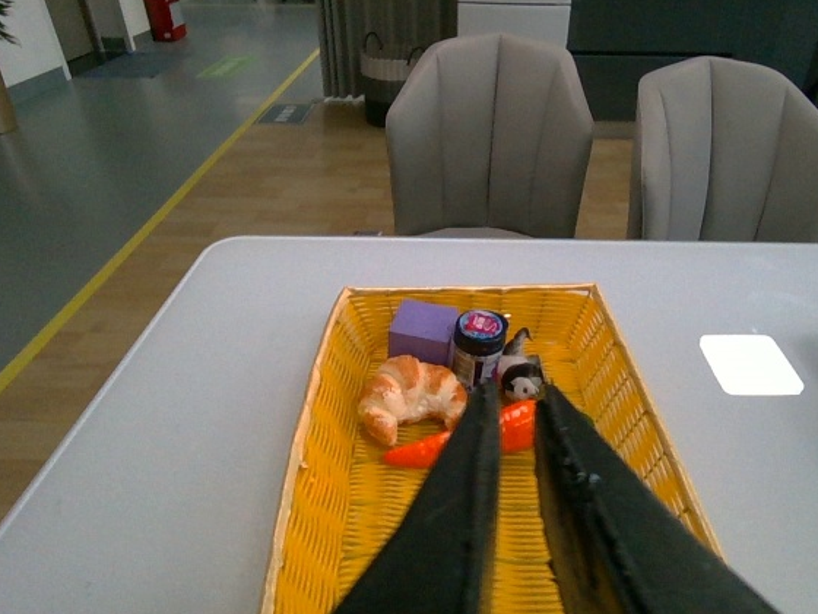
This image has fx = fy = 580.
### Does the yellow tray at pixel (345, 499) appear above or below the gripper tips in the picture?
Below

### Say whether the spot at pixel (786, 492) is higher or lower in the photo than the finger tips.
Lower

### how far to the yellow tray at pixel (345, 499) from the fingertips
Approximately 0.391 m

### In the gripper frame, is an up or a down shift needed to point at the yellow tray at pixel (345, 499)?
Down

